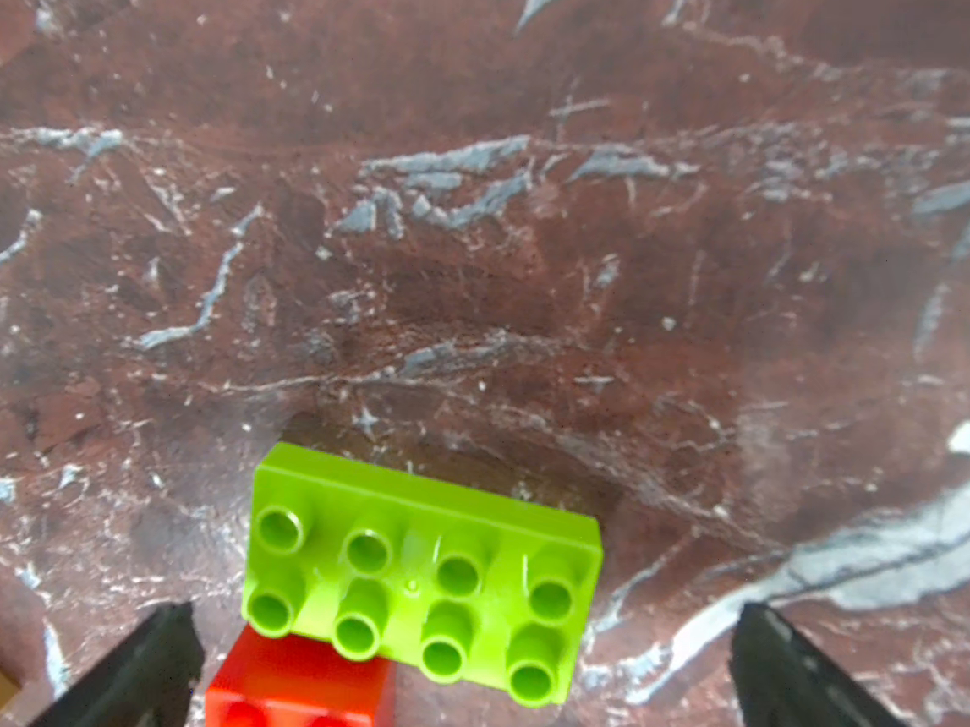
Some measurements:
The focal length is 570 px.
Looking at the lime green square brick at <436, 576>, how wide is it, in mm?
31 millimetres.
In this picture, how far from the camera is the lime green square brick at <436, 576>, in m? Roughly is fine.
0.10 metres.
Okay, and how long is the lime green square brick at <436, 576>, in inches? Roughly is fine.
2 inches.
